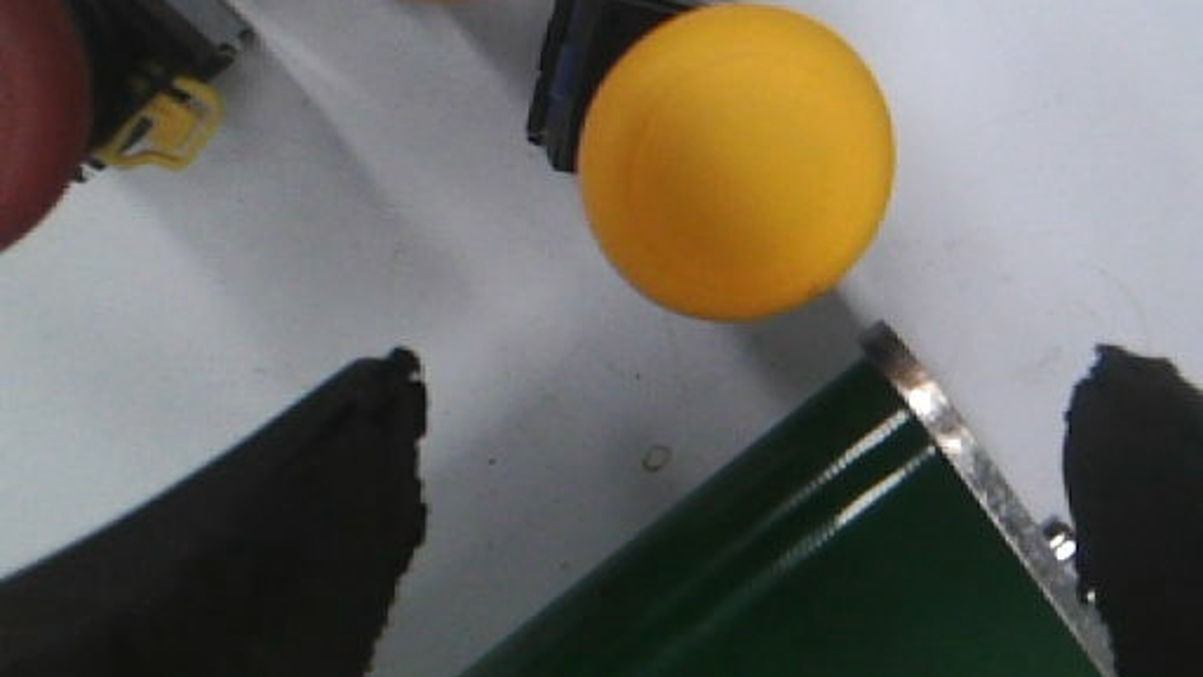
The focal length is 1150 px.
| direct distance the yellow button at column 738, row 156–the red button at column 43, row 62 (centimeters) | 7 |
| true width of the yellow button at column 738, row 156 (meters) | 0.04 |
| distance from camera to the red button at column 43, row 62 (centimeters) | 11 |
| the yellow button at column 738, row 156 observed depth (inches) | 5 |
